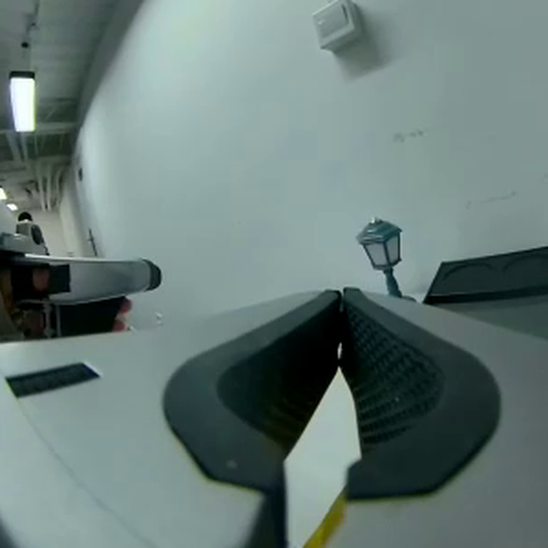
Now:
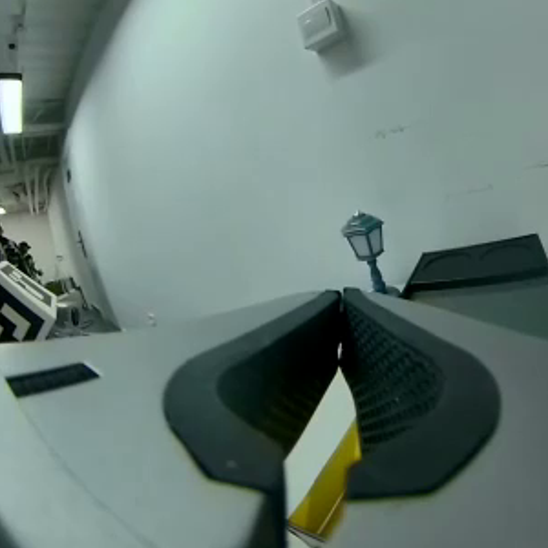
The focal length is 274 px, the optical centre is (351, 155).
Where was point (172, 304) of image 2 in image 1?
[182, 304]
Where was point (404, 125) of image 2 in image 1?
[424, 128]
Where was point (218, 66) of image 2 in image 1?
[231, 67]
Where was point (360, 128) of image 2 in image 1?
[378, 131]
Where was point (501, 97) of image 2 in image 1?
[526, 100]
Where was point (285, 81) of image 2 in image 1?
[300, 82]
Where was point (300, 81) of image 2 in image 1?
[315, 82]
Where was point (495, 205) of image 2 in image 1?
[518, 213]
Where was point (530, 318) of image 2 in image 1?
out of view
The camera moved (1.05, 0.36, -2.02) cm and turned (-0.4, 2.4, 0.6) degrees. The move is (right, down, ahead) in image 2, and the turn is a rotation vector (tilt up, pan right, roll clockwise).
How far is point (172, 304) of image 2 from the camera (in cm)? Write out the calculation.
In image 1: (182, 304)
Lens distortion: too large to triangulate
Depth by eye: about 117.1 cm
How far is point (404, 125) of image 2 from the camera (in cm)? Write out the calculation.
In image 1: (424, 128)
Lens distortion: small
Without the rotation = (424, 128) rotated by (0.4, -2.4, -0.6) degrees = (412, 126)
Disparity in x = 412 - 404 = 8 px, too small to triangulate
Depth by eye: about 53.2 cm
